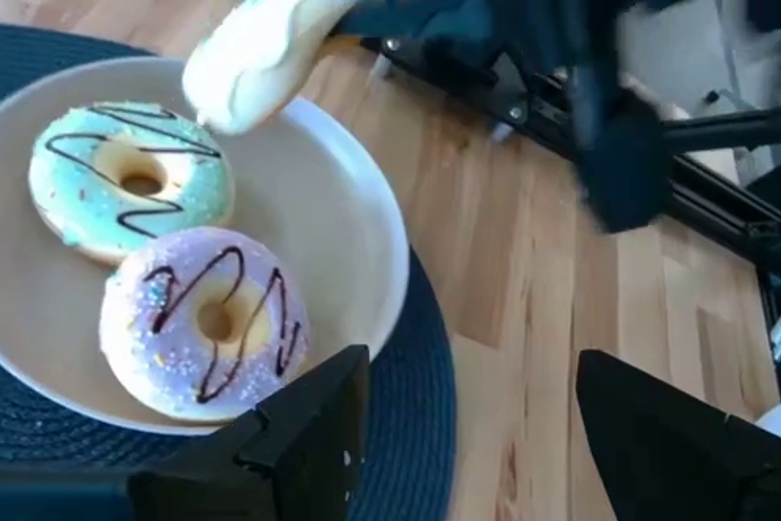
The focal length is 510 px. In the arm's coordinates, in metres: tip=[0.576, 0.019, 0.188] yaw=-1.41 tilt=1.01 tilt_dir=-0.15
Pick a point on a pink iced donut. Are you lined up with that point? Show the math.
Pink iced donut: at (204, 319)
Going straight down, the gripper lands at: (306, 508)
Gap right in the image ~ -0.063 m
Gap up in the image ~ 0.060 m
Image right, in the arm's axes = (cos(yaw), sin(yaw)) = (cos(-1.41), sin(-1.41)) = (0.160, -0.987)
Image up, in the arm's axes = (-sin(yaw), cos(yaw)) = (0.987, 0.160)
Move = gap right * image right + gap up * image up = -0.063 * (0.160, -0.987) + 0.060 * (0.987, 0.160) = (0.049, 0.072) m
Goal = tip + move = (0.576, 0.019) + (0.049, 0.072) = (0.625, 0.091) m
Length of the move = sqrt(0.049**2 + 0.072**2) = 0.087 m
Lined up (within 0.02 m)? 0.087 >= 0.02, so no
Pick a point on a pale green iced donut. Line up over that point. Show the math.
Pale green iced donut: at (130, 176)
Going straight down, the gripper lands at: (306, 508)
Gap right in the image ~ -0.112 m
Gap up in the image ~ 0.128 m
Image right, in the arm's axes = (cos(yaw), sin(yaw)) = (cos(-1.41), sin(-1.41)) = (0.160, -0.987)
Image up, in the arm's axes = (-sin(yaw), cos(yaw)) = (0.987, 0.160)
Move = gap right * image right + gap up * image up = -0.112 * (0.160, -0.987) + 0.128 * (0.987, 0.160) = (0.108, 0.131) m
Goal = tip + move = (0.576, 0.019) + (0.108, 0.131) = (0.684, 0.150) m
Length of the move = sqrt(0.108**2 + 0.131**2) = 0.170 m
Already lined up (within 0.02 m)? 0.170 >= 0.02, so no
